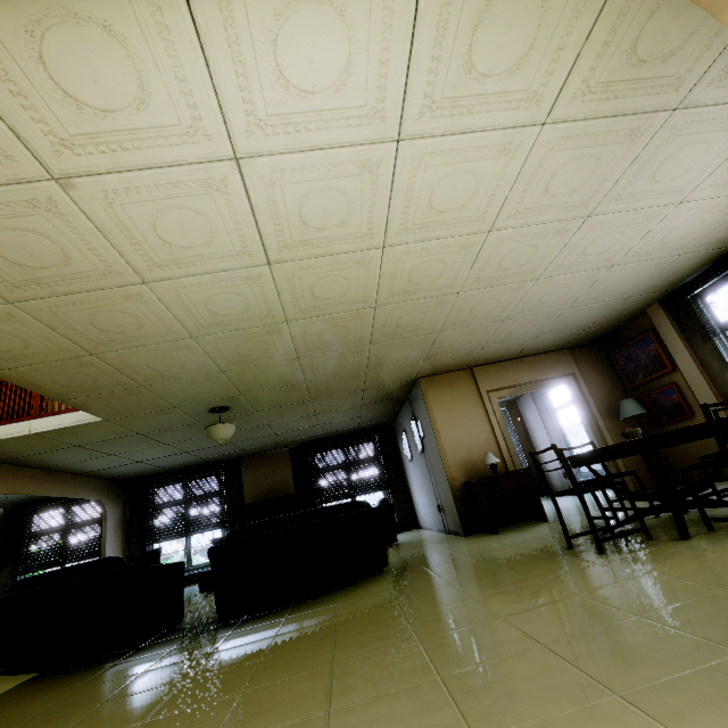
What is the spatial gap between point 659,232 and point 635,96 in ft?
7.28

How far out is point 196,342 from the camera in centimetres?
399

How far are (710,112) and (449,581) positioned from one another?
4.19 meters

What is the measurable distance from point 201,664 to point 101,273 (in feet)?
9.70

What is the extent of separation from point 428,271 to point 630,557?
2897 mm

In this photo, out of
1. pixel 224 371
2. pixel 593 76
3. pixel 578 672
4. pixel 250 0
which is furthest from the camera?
pixel 224 371

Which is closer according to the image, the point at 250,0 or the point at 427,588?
the point at 250,0

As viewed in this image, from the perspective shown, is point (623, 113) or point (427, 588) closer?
point (623, 113)

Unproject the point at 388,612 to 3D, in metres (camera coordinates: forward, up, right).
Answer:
(2.78, -1.90, 0.19)

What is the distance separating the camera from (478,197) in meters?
2.90

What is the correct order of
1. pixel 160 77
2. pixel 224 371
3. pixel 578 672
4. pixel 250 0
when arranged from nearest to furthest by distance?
1. pixel 578 672
2. pixel 250 0
3. pixel 160 77
4. pixel 224 371

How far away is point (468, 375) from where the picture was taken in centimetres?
698

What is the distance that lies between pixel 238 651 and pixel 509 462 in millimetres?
5038

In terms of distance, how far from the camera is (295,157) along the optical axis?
2.24 m

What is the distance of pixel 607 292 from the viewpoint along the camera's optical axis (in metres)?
5.21

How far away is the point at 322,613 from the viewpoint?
3.21m

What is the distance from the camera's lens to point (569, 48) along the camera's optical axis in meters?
2.01

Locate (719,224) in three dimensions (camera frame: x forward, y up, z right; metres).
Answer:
(4.13, 1.58, 4.03)

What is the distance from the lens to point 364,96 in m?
2.00

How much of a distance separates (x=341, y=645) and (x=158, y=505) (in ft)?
29.9

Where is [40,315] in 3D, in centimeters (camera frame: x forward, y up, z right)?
(304, 40, -270)

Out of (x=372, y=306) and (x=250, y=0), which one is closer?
(x=250, y=0)

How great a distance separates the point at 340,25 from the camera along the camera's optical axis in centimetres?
169
